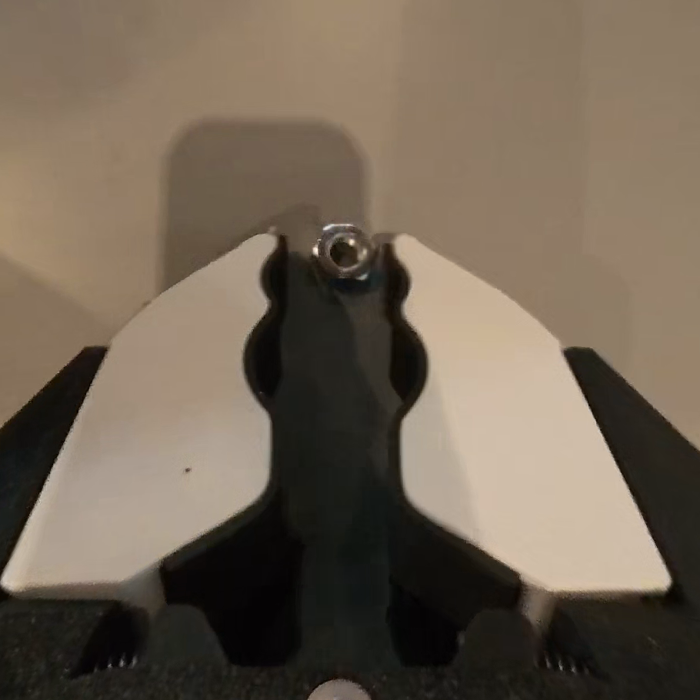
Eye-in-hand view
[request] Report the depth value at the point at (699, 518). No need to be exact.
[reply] 7 centimetres.
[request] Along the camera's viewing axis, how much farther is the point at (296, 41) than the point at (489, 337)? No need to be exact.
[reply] Estimated 6 centimetres.
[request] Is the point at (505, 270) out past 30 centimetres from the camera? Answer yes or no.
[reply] No
